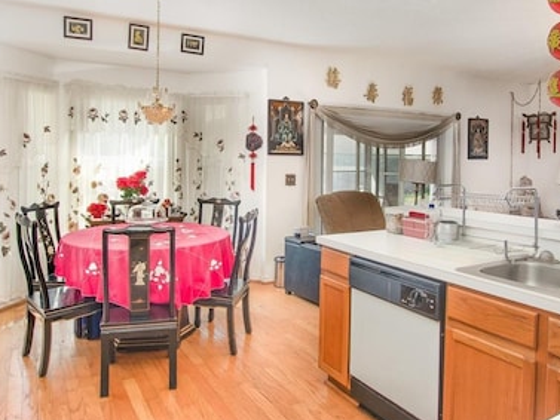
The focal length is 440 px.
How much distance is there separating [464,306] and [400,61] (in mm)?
4352

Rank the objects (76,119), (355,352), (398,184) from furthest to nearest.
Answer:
(398,184)
(76,119)
(355,352)

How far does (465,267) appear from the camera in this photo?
1.97 m

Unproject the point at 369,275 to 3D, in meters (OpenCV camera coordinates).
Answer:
(0.46, 0.33, 2.32)

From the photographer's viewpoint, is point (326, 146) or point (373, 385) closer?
point (373, 385)

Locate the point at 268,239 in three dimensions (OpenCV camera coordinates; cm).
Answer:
(-13, 31, 491)

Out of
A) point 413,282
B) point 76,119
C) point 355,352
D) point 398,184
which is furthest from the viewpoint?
point 398,184

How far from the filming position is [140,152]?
4732mm

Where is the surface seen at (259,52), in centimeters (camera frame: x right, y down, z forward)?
(-22, -168, 460)

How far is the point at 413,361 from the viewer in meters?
2.13

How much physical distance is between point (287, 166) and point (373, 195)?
3.57 ft

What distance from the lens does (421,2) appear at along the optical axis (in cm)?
334

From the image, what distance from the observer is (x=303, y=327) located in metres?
3.68

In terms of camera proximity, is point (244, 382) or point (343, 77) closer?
point (244, 382)

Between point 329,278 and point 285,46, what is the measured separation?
304 centimetres

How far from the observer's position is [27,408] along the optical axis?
97.6 inches

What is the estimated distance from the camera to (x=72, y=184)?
445 centimetres

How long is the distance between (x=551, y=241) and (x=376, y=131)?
3457mm

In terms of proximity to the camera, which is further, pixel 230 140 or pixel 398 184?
pixel 398 184

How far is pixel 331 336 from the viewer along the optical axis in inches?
104

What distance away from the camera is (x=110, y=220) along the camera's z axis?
12.5 ft

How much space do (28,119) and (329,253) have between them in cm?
313

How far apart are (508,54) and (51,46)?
4.79 meters
